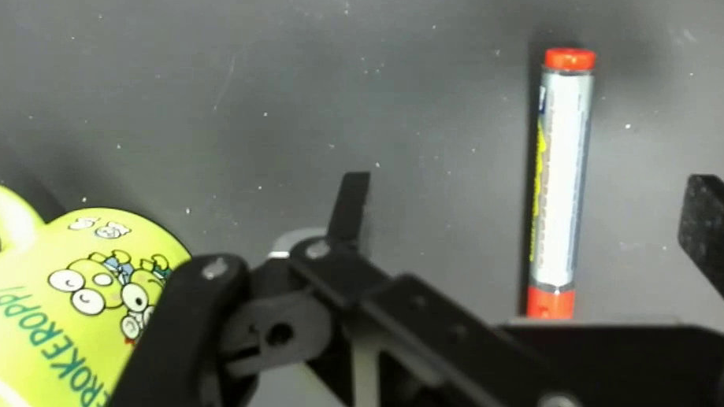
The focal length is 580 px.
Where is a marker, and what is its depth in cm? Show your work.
Location: (562, 179)
Endpoints: (532, 181), (583, 185)
Apparent size = sqrt((583 - 532)**2 + (185 - 181)**2) = 51 px
Real size ~ 1.8 cm
Depth = focal length * real size / apparent size = 580 * 1.8 / 51 = 20.5 cm
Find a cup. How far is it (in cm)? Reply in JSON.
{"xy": [65, 313], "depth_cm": 18.5}
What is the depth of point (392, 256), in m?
0.245
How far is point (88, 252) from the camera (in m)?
0.213
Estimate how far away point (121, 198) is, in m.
0.247
